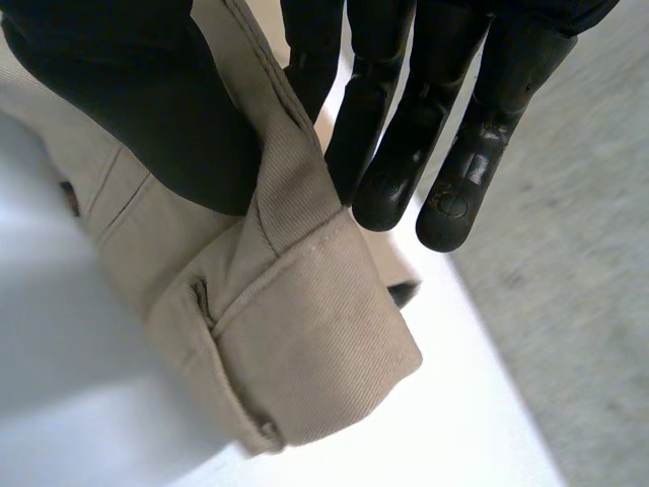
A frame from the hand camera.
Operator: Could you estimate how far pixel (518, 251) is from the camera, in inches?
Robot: 23.0 inches
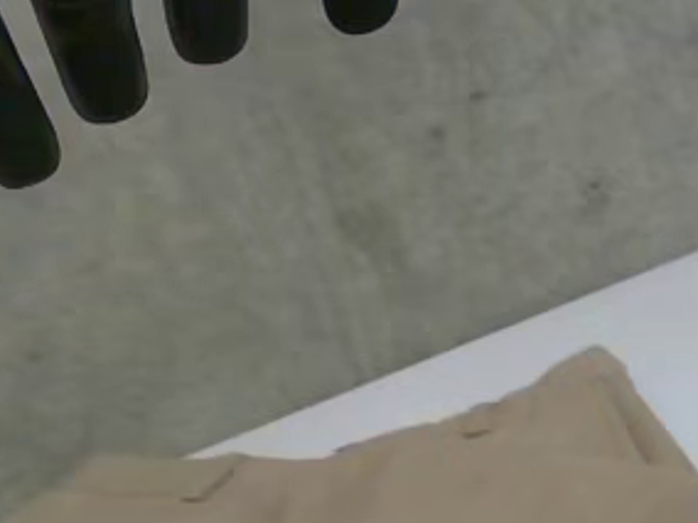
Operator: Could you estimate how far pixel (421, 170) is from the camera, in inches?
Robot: 27.4 inches
